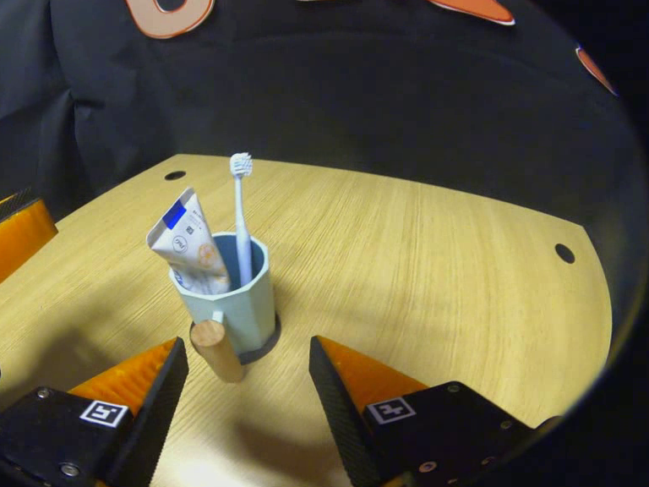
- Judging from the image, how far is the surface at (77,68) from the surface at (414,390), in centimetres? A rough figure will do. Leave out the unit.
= 91
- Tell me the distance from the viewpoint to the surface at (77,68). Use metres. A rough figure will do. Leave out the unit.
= 0.33
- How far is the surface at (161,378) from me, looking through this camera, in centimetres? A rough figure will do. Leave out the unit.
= 9
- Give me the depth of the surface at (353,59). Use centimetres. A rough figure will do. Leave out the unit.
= 31
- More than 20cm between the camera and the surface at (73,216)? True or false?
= True
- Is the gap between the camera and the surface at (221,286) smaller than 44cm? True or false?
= True
